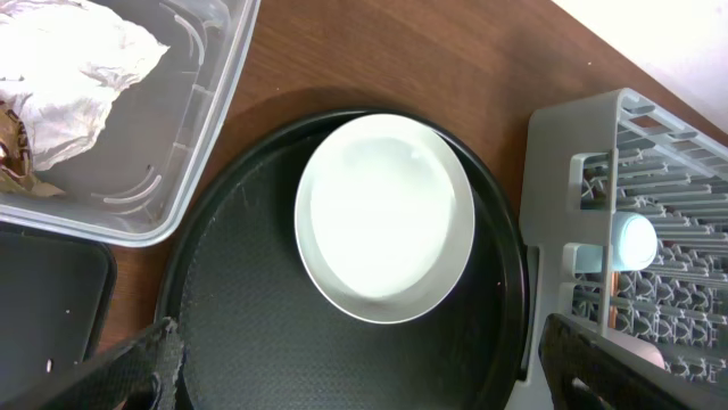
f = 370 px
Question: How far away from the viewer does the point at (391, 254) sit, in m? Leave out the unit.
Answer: 0.353

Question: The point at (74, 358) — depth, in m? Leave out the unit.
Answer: 0.235

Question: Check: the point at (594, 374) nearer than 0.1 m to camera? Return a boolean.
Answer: true

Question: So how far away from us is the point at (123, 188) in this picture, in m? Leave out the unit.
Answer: 0.253

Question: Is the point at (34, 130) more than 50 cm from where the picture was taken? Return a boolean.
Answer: false

